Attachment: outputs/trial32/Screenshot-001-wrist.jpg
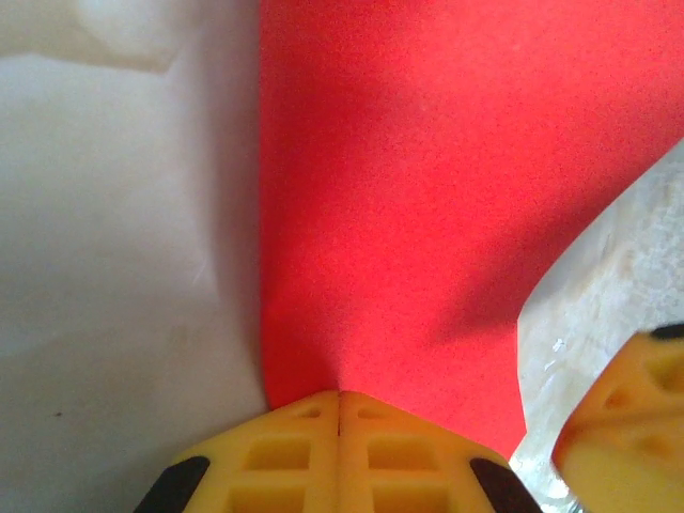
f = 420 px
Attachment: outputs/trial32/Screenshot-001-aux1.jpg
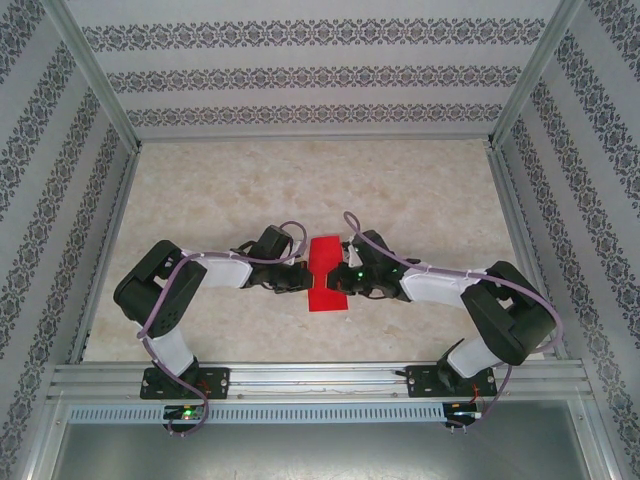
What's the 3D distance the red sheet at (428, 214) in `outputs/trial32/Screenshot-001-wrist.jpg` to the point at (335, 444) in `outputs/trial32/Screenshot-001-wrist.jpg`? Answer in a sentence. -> As the crow flies, the red sheet at (428, 214) in `outputs/trial32/Screenshot-001-wrist.jpg` to the point at (335, 444) in `outputs/trial32/Screenshot-001-wrist.jpg` is 0.058 metres.
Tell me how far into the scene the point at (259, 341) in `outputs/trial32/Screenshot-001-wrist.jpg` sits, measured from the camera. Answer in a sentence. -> The camera's distance to the point at (259, 341) in `outputs/trial32/Screenshot-001-wrist.jpg` comes out to 0.078 metres.
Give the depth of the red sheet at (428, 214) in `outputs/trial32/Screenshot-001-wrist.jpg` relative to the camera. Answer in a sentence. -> The z-distance from the camera to the red sheet at (428, 214) in `outputs/trial32/Screenshot-001-wrist.jpg` is 0.102 metres.
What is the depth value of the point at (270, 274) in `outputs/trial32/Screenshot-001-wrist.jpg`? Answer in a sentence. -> In camera coordinates, the point at (270, 274) in `outputs/trial32/Screenshot-001-wrist.jpg` has a depth of 0.076 metres.
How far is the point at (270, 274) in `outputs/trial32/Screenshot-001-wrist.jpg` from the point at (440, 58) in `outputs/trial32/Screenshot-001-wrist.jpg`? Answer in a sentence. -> The segment joining the point at (270, 274) in `outputs/trial32/Screenshot-001-wrist.jpg` and the point at (440, 58) in `outputs/trial32/Screenshot-001-wrist.jpg` has a length of 0.060 metres.
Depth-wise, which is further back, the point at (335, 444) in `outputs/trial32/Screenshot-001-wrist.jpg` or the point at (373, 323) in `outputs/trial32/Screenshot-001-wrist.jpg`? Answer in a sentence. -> In terms of distance to the camera, between the point at (335, 444) in `outputs/trial32/Screenshot-001-wrist.jpg` and the point at (373, 323) in `outputs/trial32/Screenshot-001-wrist.jpg` the larger belongs to the point at (373, 323) in `outputs/trial32/Screenshot-001-wrist.jpg`.
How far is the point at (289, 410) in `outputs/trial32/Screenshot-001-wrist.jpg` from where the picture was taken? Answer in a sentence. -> Along the camera's viewing axis, the point at (289, 410) in `outputs/trial32/Screenshot-001-wrist.jpg` is 0.080 metres out.
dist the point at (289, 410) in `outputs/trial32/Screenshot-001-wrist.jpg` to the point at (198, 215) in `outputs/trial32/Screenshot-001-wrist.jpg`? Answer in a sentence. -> The point at (289, 410) in `outputs/trial32/Screenshot-001-wrist.jpg` and the point at (198, 215) in `outputs/trial32/Screenshot-001-wrist.jpg` are 0.041 metres apart.
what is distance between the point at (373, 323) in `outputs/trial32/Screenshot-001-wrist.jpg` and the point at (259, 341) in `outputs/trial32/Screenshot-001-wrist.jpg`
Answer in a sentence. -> Taking depth into account, the point at (373, 323) in `outputs/trial32/Screenshot-001-wrist.jpg` and the point at (259, 341) in `outputs/trial32/Screenshot-001-wrist.jpg` are 0.030 metres apart.
